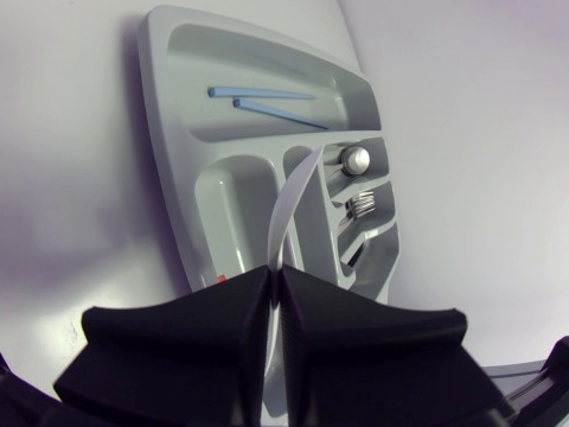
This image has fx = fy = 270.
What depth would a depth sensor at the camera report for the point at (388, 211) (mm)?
398mm
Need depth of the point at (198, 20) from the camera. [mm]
118mm
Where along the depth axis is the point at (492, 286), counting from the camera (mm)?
535mm
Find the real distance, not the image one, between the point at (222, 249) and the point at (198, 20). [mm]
141mm
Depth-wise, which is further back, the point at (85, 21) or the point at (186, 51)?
the point at (186, 51)
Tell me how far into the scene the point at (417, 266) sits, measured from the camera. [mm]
641mm
